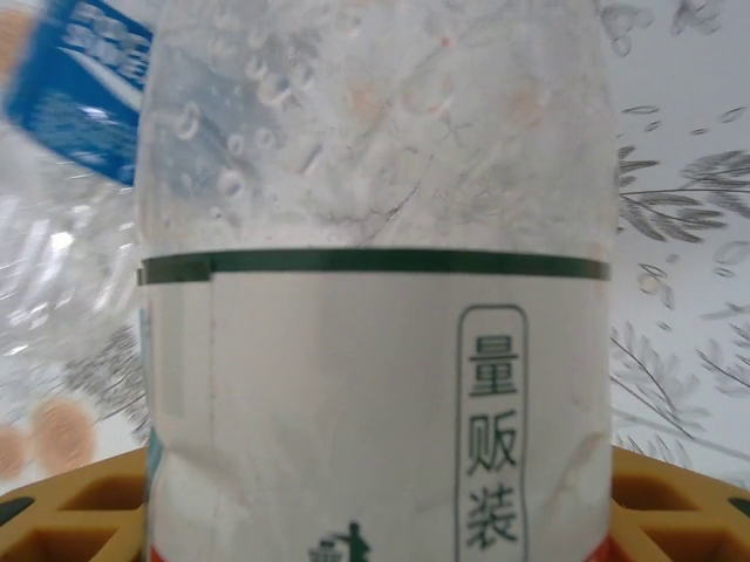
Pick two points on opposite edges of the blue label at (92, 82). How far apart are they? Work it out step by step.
Physical span ≈ 3.5 cm
Opposite edges: (26, 54), (140, 104)
Apparent span = √((140 - 26)² + (104 - 54)²) = 124 px
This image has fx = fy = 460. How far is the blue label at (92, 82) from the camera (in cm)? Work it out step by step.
Distance from the camera = focal length · physical span / apparent span = 460 · 3.5 / 124 = 13.0 cm
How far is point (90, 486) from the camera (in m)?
0.068
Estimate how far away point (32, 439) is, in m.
0.229
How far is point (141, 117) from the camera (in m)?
0.136
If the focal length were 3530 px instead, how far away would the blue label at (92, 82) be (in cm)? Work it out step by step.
Distance from the camera = focal length · physical span / apparent span = 3530 · 3.5 / 124 = 99.6 cm
